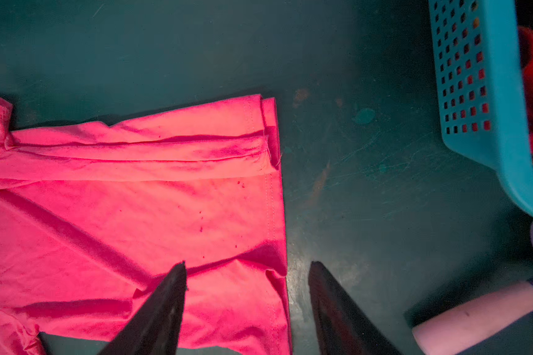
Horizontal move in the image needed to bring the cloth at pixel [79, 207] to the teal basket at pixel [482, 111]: right.
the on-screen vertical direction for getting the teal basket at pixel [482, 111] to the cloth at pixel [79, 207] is down
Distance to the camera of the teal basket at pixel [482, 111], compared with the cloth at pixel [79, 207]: closer.
